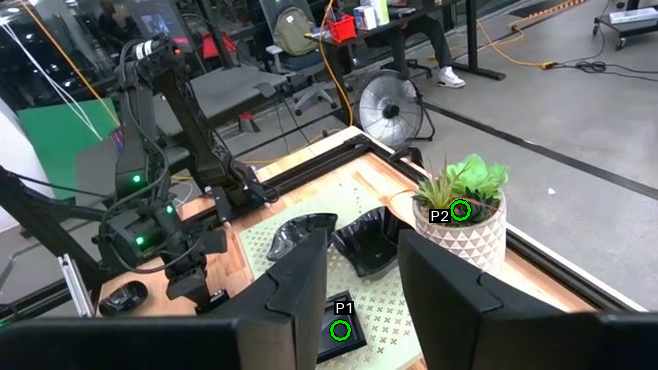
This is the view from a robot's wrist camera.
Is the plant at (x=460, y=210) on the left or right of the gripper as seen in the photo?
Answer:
right
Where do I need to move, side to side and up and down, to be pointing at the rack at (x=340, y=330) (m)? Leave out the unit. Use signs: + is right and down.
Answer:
(-0.005, 0.198)
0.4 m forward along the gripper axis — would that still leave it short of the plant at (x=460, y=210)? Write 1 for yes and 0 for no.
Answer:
0
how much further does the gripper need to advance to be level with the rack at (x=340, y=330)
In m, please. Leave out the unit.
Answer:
0.166
